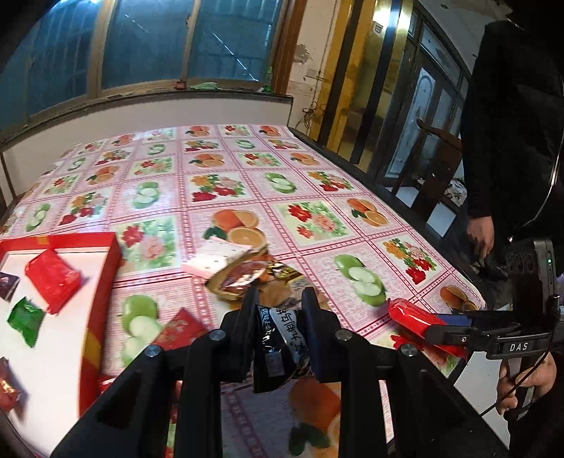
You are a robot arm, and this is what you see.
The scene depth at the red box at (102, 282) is 15 cm.
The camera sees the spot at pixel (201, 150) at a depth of 48 cm.
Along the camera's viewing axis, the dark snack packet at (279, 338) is 10 cm out.
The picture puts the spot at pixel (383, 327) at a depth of 19 cm.
